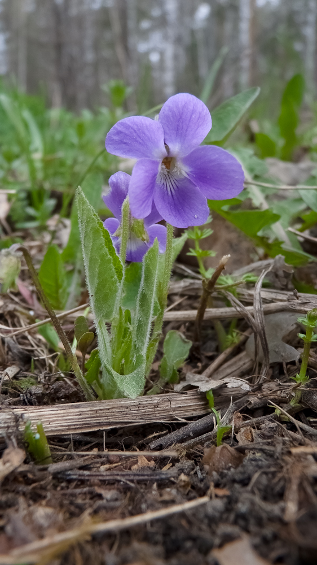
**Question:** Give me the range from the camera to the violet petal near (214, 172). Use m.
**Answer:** About 0.087 metres

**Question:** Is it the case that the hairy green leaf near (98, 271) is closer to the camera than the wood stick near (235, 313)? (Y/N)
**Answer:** Y

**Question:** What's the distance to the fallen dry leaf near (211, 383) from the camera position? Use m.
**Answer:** About 0.095 metres

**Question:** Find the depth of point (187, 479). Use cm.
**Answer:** About 7.5 centimetres

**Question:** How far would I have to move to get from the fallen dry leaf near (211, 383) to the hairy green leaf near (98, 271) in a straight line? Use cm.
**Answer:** About 2.8 centimetres

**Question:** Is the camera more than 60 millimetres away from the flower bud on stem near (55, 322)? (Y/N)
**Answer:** Y

